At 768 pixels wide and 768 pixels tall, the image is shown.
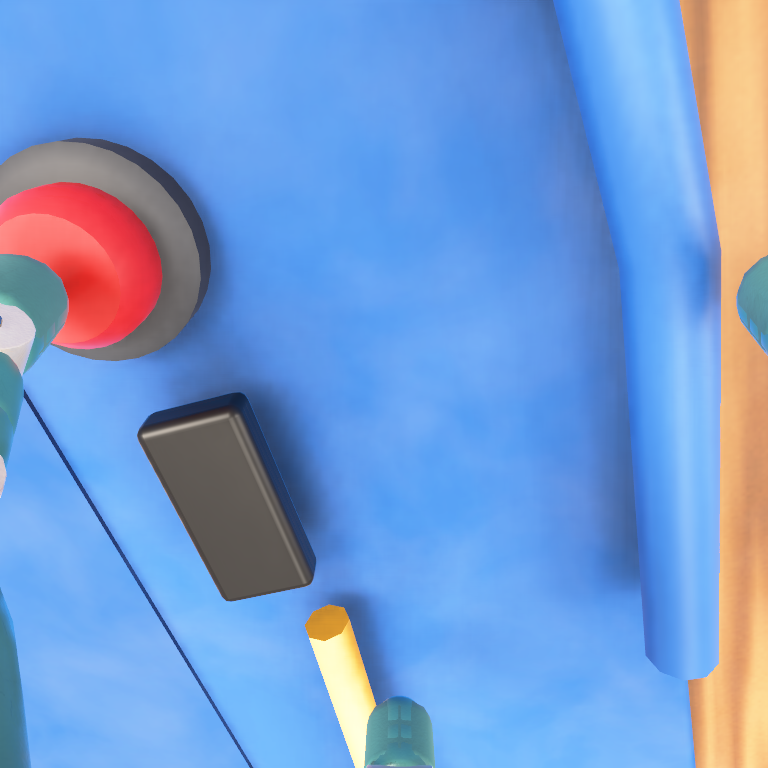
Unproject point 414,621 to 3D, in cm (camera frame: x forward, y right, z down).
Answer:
(20.6, 1.0, 8.0)

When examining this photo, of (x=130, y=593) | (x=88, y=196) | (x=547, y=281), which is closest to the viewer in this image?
(x=88, y=196)

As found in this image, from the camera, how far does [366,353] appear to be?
163 millimetres

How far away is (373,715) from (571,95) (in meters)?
0.163

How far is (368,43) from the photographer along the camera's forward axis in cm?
13.1

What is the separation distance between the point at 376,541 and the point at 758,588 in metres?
0.134

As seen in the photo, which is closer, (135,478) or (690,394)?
(690,394)

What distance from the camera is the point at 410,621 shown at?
206mm

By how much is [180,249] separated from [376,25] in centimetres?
6.4

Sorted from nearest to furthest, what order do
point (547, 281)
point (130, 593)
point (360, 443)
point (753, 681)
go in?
point (547, 281) → point (360, 443) → point (130, 593) → point (753, 681)

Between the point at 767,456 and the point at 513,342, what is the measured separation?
0.305ft

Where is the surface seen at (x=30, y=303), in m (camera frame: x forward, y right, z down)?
(0.103, -0.060, -0.014)

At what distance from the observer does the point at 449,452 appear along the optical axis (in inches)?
6.93

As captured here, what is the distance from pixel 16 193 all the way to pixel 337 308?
0.248 feet

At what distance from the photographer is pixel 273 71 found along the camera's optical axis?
5.24 inches

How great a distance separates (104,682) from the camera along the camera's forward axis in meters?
0.220

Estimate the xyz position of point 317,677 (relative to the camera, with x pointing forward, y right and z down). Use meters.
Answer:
(0.219, -0.024, 0.105)

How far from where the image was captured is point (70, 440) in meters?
0.176

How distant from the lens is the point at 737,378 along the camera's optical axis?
0.575ft

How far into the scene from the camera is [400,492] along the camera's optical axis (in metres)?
0.183

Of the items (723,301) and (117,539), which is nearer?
(723,301)

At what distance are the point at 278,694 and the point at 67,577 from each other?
3.37 inches
